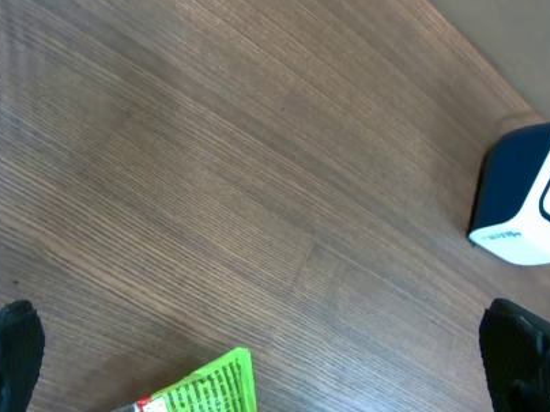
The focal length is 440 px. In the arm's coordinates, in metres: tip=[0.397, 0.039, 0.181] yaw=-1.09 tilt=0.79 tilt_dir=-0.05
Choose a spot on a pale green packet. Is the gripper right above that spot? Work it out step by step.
Pale green packet: pixel (215, 390)
Going straight down, the gripper lands at: (112, 281)
Gap right in the picture ≈ 0.059 m
Gap up in the picture ≈ -0.062 m
Picture right, in the arm's axes = (cos(yaw), sin(yaw)) = (cos(-1.09), sin(-1.09)) = (0.462, -0.887)
Picture up, in the arm's axes = (-sin(yaw), cos(yaw)) = (0.887, 0.462)
Move = gap right * picture right + gap up * picture up = 0.059 * (0.462, -0.887) + (-0.062) * (0.887, 0.462) = (-0.028, -0.081) m
Goal = tip + move = (0.397, 0.039) + (-0.028, -0.081) = (0.369, -0.042) m
Length of the move = sqrt((-0.028)^2 + (-0.081)^2) = 0.086 m
Lined up (within 0.02 m)? 0.086 >= 0.02, so no
